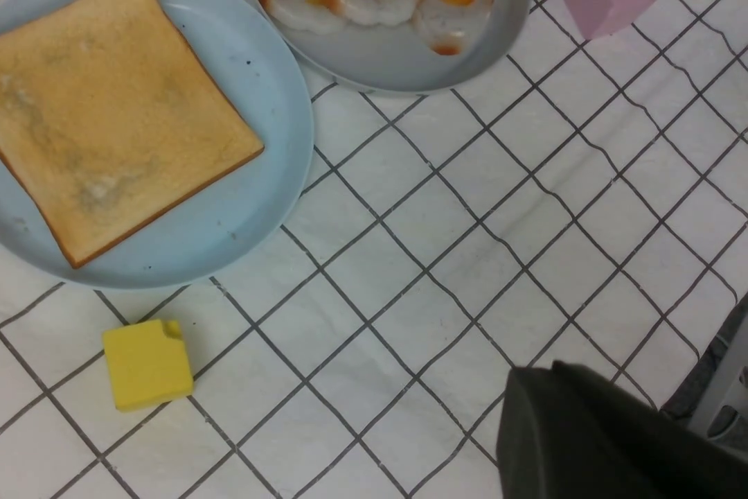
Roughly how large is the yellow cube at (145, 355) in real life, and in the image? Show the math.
Physical size: about 3.7 cm
Edges: (138, 323), (156, 403)
Apparent size = sqrt((156 - 138)^2 + (403 - 323)^2) = 82 px
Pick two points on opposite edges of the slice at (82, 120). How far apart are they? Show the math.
Physical size: about 11.3 cm
Edges: (11, 172), (187, 45)
Apparent size = sqrt((187 - 11)^2 + (172 - 45)^2) = 217 px
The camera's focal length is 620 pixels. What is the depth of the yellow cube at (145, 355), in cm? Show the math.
Distance = focal length * physical size / apparent size = 620 * 3.7 / 82 = 28.0 cm
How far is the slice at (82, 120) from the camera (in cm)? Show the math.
Distance = focal length * physical size / apparent size = 620 * 11.3 / 217 = 32.3 cm
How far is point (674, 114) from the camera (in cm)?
42.3
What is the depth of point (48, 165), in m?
0.307
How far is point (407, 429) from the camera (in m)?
0.334
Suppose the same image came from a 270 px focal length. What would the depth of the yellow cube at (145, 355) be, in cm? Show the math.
Distance = focal length * physical size / apparent size = 270 * 3.7 / 82 = 12.2 cm
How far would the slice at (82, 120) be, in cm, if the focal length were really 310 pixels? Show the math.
Distance = focal length * physical size / apparent size = 310 * 11.3 / 217 = 16.1 cm
